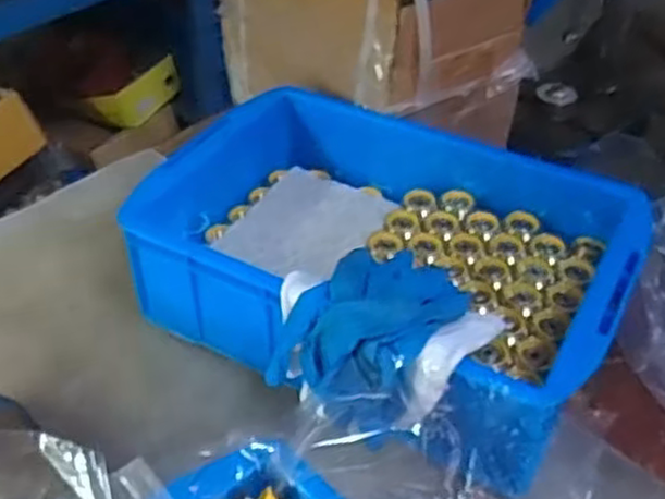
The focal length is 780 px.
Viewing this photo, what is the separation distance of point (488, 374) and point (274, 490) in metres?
0.14

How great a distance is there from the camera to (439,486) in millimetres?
457

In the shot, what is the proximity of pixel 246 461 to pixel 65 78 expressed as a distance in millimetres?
1460

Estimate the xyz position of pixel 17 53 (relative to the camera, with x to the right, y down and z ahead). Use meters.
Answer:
(-0.678, -0.421, 1.635)

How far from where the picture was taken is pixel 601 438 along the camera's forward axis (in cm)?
57.2

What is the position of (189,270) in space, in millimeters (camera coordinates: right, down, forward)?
(-105, 15, 568)

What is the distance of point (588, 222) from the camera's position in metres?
0.63

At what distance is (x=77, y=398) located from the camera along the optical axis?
0.58m

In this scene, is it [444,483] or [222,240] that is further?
[222,240]

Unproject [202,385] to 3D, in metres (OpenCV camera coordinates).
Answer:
(-0.099, 0.103, 0.591)

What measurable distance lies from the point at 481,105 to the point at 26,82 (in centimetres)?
124.3

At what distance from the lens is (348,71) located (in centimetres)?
69.5

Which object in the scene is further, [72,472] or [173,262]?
[173,262]

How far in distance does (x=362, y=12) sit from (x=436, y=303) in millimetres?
275

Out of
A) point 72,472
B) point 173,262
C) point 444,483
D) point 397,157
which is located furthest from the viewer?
point 397,157

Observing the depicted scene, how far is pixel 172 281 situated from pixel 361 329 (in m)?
0.18

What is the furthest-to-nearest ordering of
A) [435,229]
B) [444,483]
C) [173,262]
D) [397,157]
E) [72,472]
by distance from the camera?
1. [397,157]
2. [435,229]
3. [173,262]
4. [444,483]
5. [72,472]

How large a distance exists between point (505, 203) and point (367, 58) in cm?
17.2

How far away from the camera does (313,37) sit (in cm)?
72.0

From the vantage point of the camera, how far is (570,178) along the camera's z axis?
2.059 feet

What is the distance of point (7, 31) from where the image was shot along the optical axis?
1.23 meters

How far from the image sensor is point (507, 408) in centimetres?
46.4

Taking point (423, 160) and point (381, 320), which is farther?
point (423, 160)
